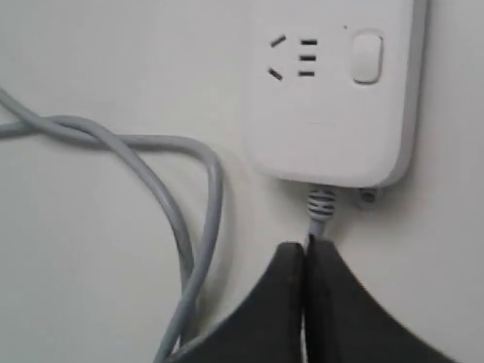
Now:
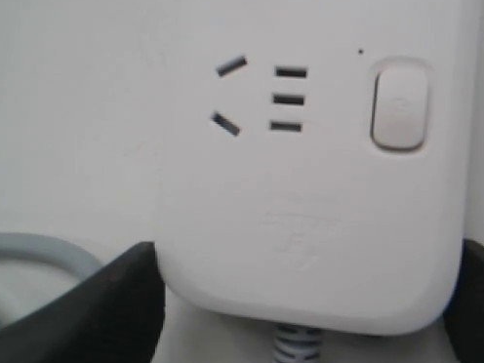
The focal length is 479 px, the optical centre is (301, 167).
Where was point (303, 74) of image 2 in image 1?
[315, 43]
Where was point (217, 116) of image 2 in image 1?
[270, 70]
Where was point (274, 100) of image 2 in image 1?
[300, 59]
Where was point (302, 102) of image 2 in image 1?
[314, 59]
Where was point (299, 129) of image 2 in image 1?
[313, 75]
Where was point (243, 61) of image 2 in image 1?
[284, 38]
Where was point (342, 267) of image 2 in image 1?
[330, 147]
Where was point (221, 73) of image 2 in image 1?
[272, 45]
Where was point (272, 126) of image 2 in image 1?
[299, 74]
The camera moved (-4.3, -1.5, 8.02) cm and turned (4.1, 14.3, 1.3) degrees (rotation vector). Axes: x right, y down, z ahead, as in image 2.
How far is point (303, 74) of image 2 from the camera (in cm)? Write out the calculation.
Same point in image 1: (315, 43)
Lens distortion: small
Corrected for the turn = (315, 43) rotated by (-4.1, -14.3, -1.3) degrees = (192, 78)
Shift in x = 192 - 303 = -111 px
Pixels from centre = 192 - 301 = -109 px
Depth = (focal length * move right - pixels from centre * move ahead) / shift = (479 * (-4.3) - (-109) * 8.02) / (-111) = (-2059.7 - (-874.18)) / (-111) = -1185.52 / (-111) = 10.7 cm
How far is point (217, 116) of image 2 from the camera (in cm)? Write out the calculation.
Same point in image 1: (270, 70)
Lens distortion: small
Corrected for the turn = (270, 70) rotated by (-4.1, -14.3, -1.3) degrees = (145, 104)
Shift in x = 145 - 217 = -72 px
Pixels from centre = 145 - 301 = -156 px
Depth = (focal length * move right - pixels from centre * move ahead) / shift = (479 * (-4.3) - (-156) * 8.02) / (-72) = (-2059.7 - (-1251.12)) / (-72) = -808.58 / (-72) = 11.2 cm
